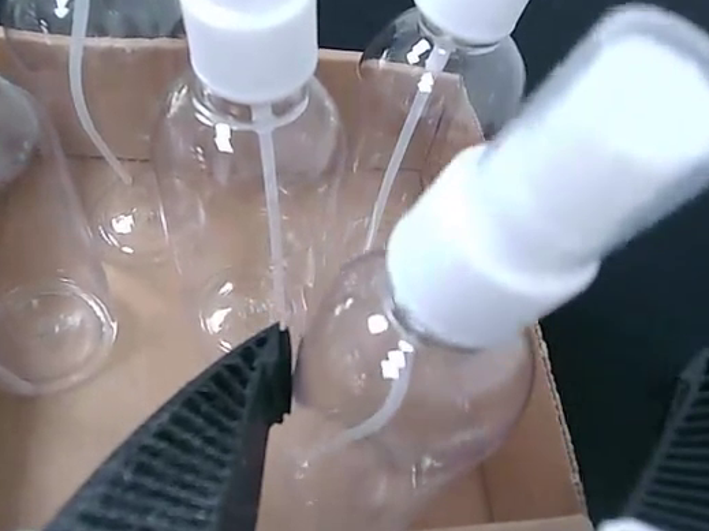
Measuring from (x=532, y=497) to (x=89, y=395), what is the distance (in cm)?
13.0

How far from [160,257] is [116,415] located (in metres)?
0.055

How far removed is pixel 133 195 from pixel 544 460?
161mm

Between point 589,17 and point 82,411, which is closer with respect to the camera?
point 82,411

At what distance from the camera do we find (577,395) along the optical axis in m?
0.210

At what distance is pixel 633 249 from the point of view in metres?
0.248

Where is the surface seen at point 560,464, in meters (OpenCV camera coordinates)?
(0.050, 0.048, 0.151)

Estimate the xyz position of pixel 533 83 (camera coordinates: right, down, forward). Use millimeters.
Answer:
(87, -88, 302)

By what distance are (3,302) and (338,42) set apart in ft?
0.588

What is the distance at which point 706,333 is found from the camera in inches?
9.08

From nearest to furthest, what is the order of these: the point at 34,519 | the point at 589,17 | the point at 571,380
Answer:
the point at 34,519
the point at 571,380
the point at 589,17

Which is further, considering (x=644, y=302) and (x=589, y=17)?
(x=589, y=17)

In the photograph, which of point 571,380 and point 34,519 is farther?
point 571,380

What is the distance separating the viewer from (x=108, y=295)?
0.669 feet

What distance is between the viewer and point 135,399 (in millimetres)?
187

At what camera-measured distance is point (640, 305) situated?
234 mm

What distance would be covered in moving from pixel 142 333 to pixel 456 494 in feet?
0.360

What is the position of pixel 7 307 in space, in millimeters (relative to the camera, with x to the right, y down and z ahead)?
(-109, 13, 196)

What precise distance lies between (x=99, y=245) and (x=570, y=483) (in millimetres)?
163

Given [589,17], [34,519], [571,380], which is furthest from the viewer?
[589,17]

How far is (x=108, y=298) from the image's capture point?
20.3 cm

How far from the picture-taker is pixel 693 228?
25.8 cm

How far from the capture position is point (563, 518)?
14.7 centimetres
